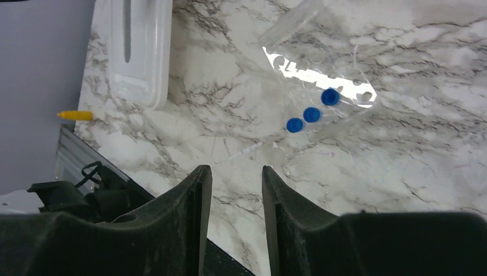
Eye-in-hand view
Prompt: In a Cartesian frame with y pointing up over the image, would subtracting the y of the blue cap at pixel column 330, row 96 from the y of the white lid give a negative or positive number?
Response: positive

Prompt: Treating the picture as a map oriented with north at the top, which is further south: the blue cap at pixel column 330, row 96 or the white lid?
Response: the blue cap

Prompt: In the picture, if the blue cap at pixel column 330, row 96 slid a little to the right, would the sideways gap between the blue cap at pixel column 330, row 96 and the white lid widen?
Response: yes

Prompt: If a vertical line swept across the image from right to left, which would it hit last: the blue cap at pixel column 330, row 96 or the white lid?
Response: the white lid

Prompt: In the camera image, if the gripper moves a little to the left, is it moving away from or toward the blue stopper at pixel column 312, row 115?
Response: away from

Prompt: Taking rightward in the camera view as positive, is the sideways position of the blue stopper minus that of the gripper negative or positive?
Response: positive

